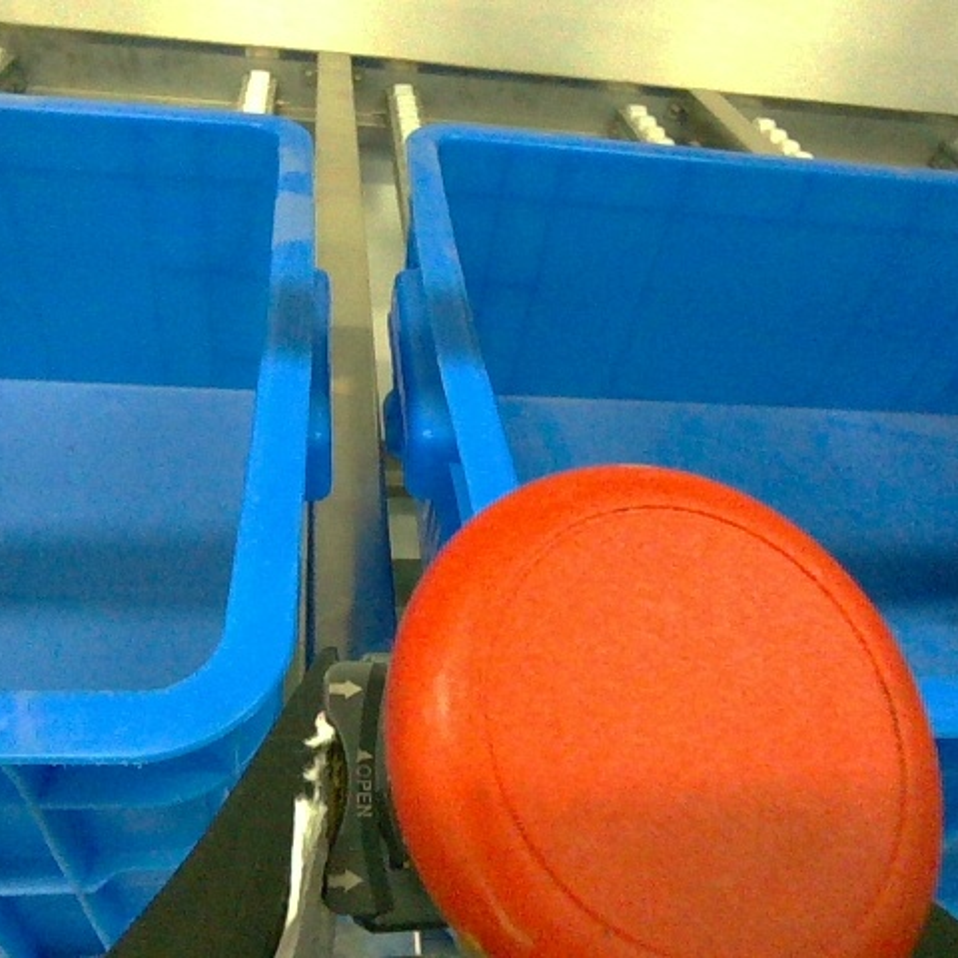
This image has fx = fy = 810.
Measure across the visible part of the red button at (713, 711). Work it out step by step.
Physical span ≈ 4.3 cm
Edge pixels: (386, 711), (925, 711)
Span in the image = 925 − 386 = 539 px
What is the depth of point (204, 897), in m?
0.06
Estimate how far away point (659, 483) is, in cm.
6.7
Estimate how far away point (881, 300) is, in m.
0.47
